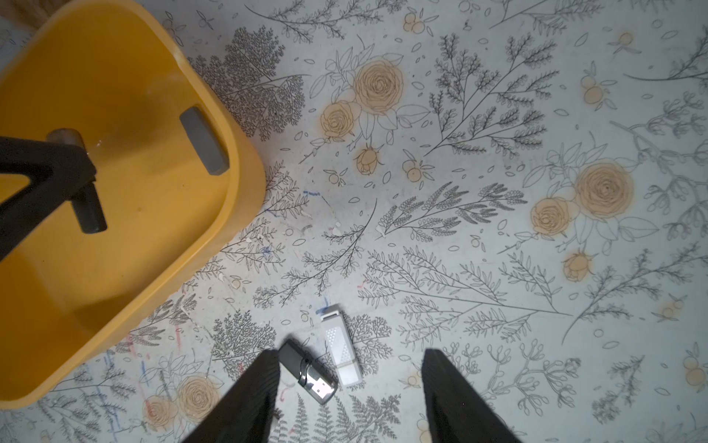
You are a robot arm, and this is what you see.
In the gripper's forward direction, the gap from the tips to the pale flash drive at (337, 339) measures 7.3 centimetres.
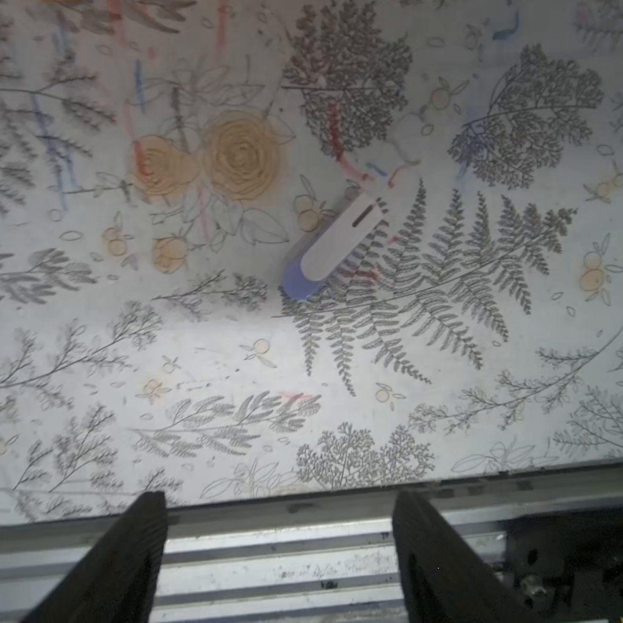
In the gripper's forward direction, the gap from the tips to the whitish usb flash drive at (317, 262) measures 10.2 centimetres.
